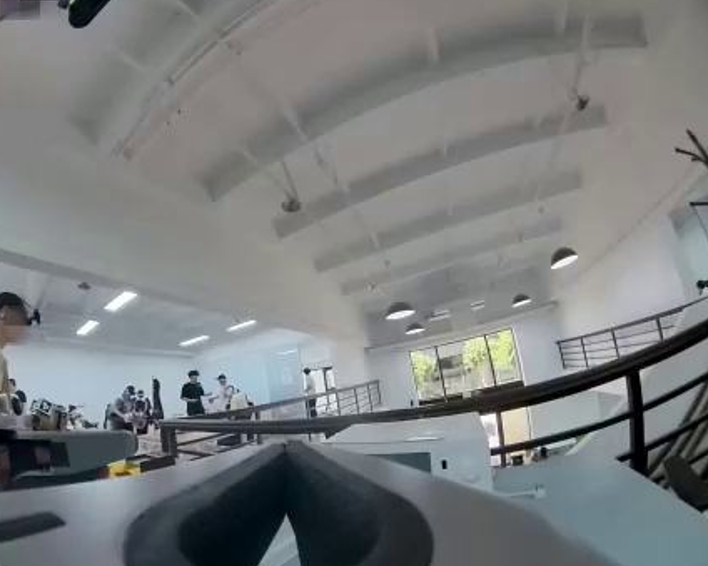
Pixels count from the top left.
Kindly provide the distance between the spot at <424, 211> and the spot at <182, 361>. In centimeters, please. 587.5 cm.
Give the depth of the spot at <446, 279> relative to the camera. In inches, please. 242.5 in.
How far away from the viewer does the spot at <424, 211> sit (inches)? 178.3 in.
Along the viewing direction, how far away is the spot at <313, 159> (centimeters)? 295.6 cm.
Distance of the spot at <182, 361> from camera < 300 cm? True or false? False.
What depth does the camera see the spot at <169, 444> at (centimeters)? 137.6 cm.
